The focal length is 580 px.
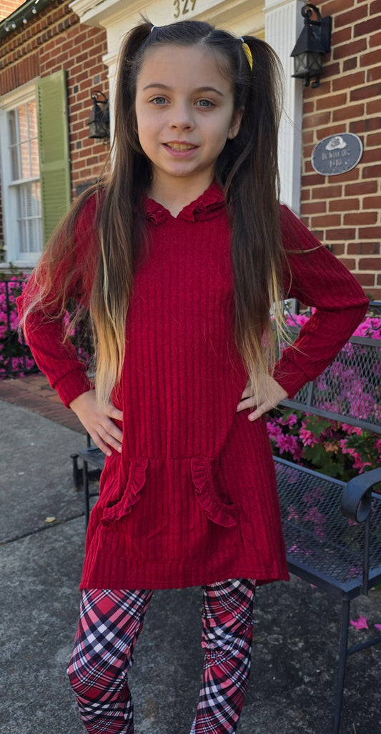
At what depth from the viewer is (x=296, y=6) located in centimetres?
337

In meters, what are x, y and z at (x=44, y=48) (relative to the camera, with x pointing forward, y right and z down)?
(6.25, -1.57, -3.41)

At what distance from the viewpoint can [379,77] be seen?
316cm

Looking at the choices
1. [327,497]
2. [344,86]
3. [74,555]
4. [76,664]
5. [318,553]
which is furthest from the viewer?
[344,86]

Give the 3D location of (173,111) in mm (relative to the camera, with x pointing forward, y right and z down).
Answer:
(1258, -37, -553)

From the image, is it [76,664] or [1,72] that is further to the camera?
[1,72]

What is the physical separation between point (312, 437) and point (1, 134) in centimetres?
690

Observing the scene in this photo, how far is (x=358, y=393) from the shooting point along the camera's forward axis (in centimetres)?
230

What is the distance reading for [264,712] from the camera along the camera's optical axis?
172 centimetres

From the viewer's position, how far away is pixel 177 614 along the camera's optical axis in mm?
2172

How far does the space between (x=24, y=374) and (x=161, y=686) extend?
4757 millimetres

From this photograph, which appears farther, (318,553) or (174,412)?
(318,553)

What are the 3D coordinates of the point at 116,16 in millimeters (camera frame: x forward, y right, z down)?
(4922, -629, -2969)

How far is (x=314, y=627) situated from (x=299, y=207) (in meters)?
2.58

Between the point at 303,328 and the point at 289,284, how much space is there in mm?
176

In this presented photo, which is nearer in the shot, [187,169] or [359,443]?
[187,169]

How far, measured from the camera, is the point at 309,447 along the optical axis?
264 cm

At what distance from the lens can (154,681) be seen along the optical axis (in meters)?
1.85

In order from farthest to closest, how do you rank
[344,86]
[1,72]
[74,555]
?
[1,72] > [344,86] > [74,555]

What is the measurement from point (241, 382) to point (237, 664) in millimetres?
659

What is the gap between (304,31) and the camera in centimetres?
328

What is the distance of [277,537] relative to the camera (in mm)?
1354

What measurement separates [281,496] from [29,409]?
3067 mm
